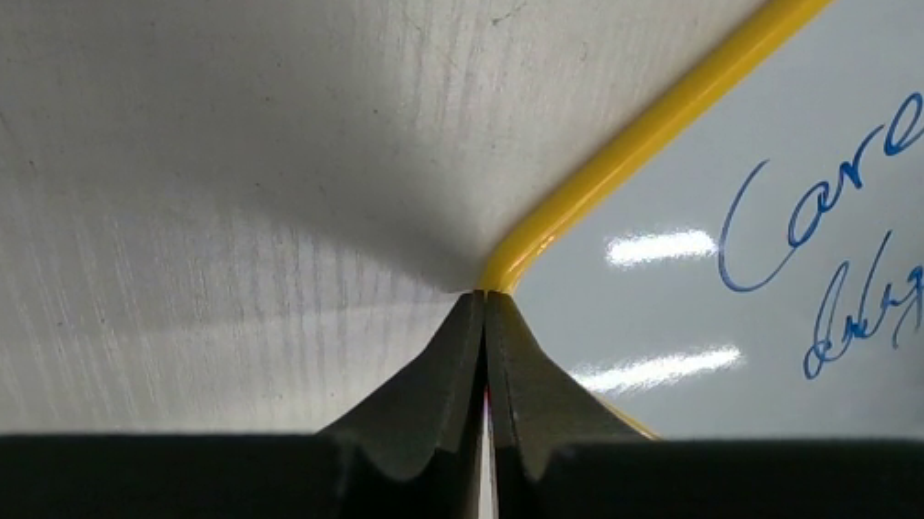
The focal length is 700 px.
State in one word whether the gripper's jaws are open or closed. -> Closed
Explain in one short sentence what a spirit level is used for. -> A spirit level is used to check whether a surface is perfectly horizontal or vertical.
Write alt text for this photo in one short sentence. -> Dark gripper jaws at the corner of a glossy white board with a yellow edge and blue handwriting.
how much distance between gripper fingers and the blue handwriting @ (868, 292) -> 12.9 centimeters
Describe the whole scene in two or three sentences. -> A dark gripper reaches in from the bottom of the view, its pointed jaws meeting at the rounded corner of a yellow-edged white board. The glossy board has blue handwriting on it and reflects two bright streaks of light. It lies against a pale, scuffed surface with faint streaks and a soft shadow.
